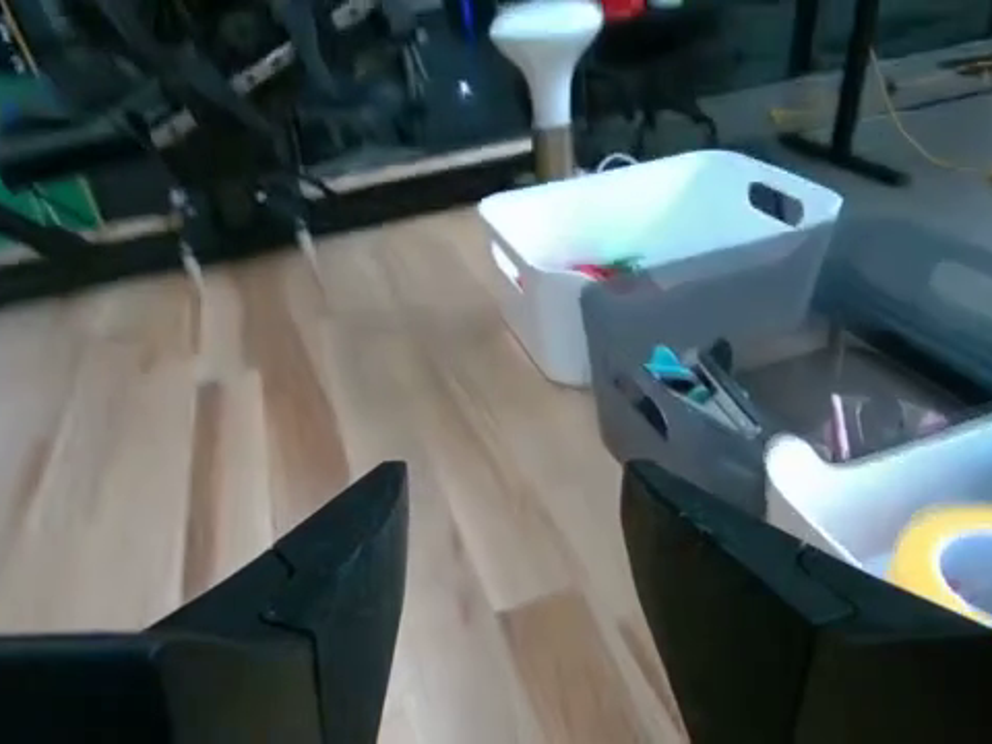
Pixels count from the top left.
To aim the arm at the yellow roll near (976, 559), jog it 6.2 in right and 3.0 in down.
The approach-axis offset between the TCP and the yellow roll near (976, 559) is 3.3 in.
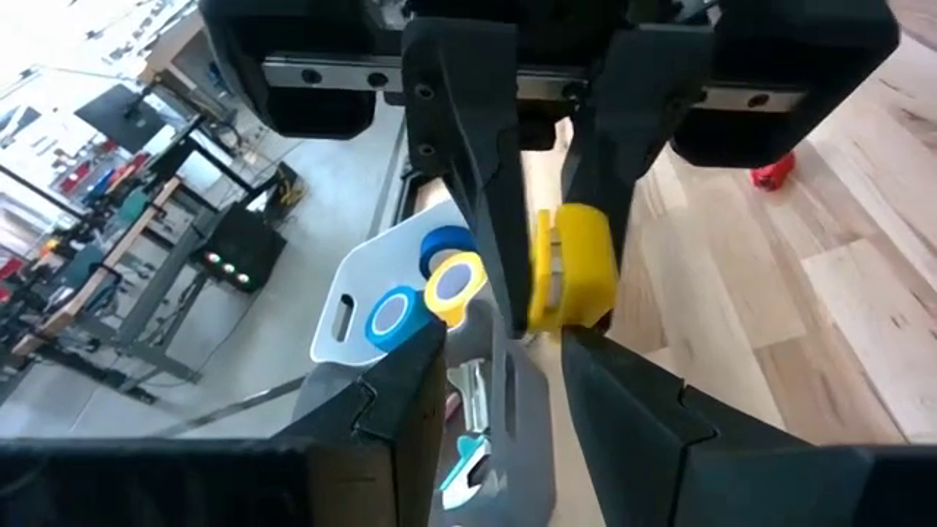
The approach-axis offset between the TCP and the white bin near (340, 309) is 13.1 in.
